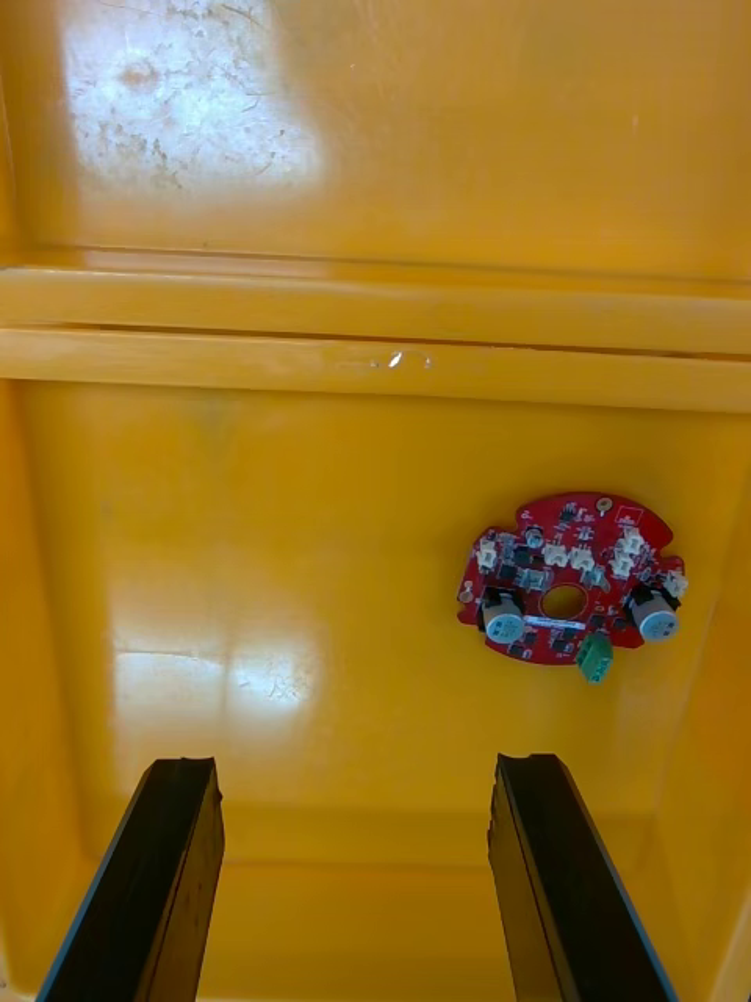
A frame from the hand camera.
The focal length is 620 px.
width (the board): 3.4 inches.
